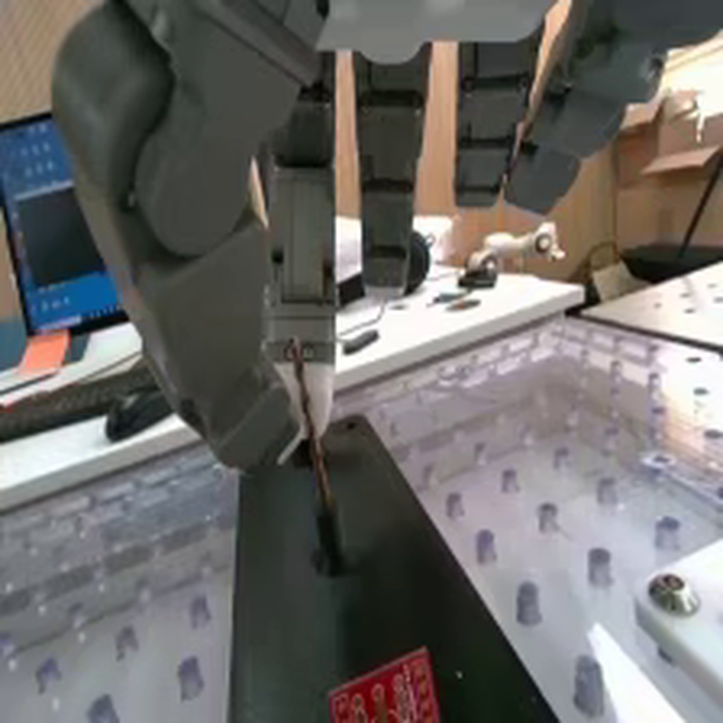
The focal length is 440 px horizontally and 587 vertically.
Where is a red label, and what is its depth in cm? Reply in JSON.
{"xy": [401, 692], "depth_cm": 8.0}
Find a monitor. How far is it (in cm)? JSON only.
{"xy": [62, 275], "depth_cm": 85.5}
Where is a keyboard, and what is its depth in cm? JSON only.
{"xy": [72, 401], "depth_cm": 72.6}
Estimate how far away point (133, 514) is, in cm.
22.8
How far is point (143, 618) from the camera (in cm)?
15.9
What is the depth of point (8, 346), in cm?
201.4
